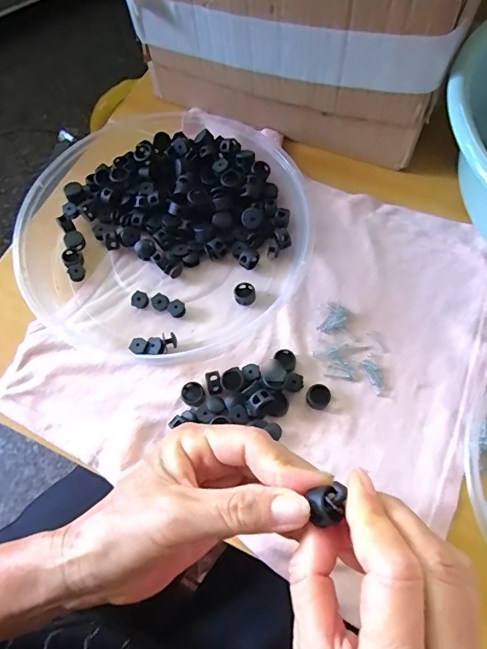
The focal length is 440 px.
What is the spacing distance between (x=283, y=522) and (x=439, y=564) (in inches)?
2.49

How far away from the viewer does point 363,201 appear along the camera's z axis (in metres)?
0.391

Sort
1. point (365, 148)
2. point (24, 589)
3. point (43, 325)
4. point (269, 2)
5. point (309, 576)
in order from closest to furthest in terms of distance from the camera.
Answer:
1. point (309, 576)
2. point (24, 589)
3. point (269, 2)
4. point (43, 325)
5. point (365, 148)

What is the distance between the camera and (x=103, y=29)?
4.279 feet

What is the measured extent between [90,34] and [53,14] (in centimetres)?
10.6

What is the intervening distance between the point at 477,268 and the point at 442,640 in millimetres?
284

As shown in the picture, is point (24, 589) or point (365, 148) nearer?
point (24, 589)

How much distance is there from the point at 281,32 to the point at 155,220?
17.1 centimetres

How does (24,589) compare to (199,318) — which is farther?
(199,318)

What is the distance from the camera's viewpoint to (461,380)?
325 millimetres

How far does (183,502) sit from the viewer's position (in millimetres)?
205

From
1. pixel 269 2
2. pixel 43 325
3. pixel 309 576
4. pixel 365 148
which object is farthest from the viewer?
pixel 365 148

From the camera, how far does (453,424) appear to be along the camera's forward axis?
31.5cm

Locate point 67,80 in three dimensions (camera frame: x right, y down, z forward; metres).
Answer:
(-0.536, -0.746, 1.357)

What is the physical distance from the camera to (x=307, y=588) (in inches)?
7.48

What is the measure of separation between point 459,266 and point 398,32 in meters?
0.178

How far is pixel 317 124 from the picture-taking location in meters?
0.401

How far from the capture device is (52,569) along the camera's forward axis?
0.217m

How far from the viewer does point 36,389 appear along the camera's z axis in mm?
334

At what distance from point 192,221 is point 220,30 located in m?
0.149

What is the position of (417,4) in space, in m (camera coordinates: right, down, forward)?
(0.109, -0.201, 0.279)

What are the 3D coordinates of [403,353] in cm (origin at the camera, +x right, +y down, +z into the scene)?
(12.2, 2.2, 33.8)

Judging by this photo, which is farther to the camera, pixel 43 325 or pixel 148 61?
pixel 148 61
